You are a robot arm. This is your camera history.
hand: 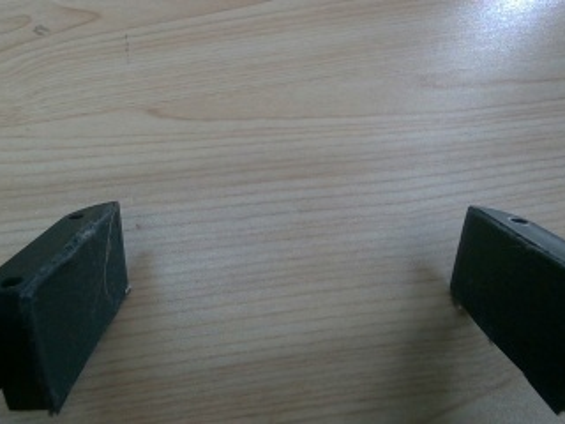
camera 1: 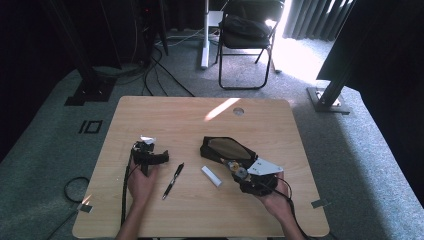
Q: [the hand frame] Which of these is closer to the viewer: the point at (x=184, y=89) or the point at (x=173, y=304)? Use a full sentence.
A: Looking at the point at (x=184, y=89) and the point at (x=173, y=304), the camera sits closer to the point at (x=173, y=304).
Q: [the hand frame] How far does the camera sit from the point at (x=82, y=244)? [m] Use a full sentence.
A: The distance between the camera and the point at (x=82, y=244) comes out to 0.065 m.
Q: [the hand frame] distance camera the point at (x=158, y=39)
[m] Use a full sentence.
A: The estimated depth of the point at (x=158, y=39) from the camera is 0.135 m.
